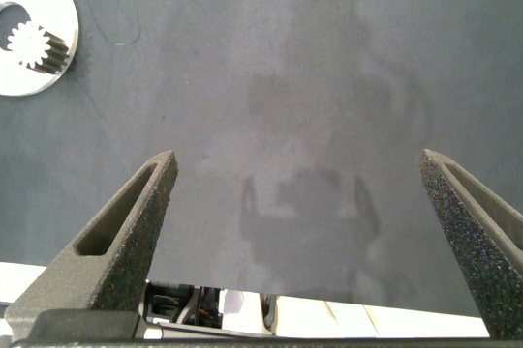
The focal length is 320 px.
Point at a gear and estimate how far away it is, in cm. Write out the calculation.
Position in the image: (39, 48)
Endpoints: (28, 68), (47, 31)
Apparent size = √((47 − 28)² + (68 − 31)²) = 42 px
Actual size ≈ 3.9 cm
Distance from the camera = focal length × actual size / apparent size = 320 × 3.9 / 42 = 29.7 cm
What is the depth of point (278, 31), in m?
0.301
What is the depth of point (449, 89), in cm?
29.0
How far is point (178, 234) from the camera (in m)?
0.316
